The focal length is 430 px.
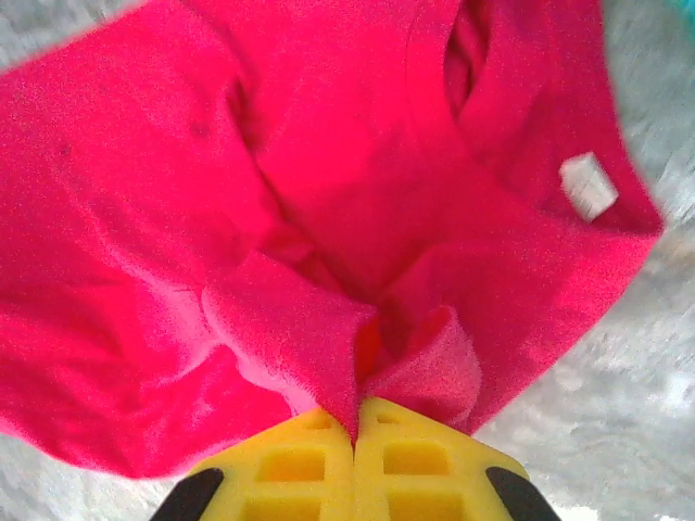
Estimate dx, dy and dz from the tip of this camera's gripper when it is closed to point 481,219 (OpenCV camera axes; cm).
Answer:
(7.0, -5.7, 13.3)

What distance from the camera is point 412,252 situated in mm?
243

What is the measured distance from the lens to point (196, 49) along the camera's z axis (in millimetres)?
311

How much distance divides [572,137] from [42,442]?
0.423 metres

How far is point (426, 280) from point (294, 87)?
14.9 cm

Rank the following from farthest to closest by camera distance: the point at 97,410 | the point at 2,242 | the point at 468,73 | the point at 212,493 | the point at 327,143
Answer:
the point at 2,242 > the point at 97,410 > the point at 327,143 > the point at 468,73 > the point at 212,493

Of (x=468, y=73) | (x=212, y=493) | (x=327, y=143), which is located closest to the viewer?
(x=212, y=493)

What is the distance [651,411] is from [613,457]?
0.029 metres

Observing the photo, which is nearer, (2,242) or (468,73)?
(468,73)

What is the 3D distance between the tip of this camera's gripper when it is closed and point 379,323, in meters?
0.151

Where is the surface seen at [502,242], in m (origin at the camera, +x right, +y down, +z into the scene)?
(0.080, -0.010, 0.221)

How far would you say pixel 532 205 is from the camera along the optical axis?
21.8 cm

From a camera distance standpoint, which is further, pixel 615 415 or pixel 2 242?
pixel 2 242

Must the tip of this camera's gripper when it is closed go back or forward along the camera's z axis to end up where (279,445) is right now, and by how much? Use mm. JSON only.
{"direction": "back", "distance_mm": 22}

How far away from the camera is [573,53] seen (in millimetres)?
211

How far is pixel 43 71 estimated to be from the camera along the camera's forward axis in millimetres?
396

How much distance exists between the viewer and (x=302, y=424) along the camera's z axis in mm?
79

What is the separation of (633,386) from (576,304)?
0.048 meters

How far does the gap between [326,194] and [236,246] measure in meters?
0.082

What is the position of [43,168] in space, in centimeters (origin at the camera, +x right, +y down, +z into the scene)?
(-27.8, -8.4, 38.2)

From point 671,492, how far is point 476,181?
0.174 m

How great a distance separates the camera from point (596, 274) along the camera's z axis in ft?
0.654

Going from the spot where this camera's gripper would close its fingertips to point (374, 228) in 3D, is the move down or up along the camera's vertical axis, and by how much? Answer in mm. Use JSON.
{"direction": "up", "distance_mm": 55}

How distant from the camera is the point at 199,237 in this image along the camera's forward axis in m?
0.310

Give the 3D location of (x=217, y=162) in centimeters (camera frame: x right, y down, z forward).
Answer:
(-9.5, -7.1, 30.5)

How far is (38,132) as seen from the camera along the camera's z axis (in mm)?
390

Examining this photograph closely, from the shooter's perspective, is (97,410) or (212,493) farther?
(97,410)
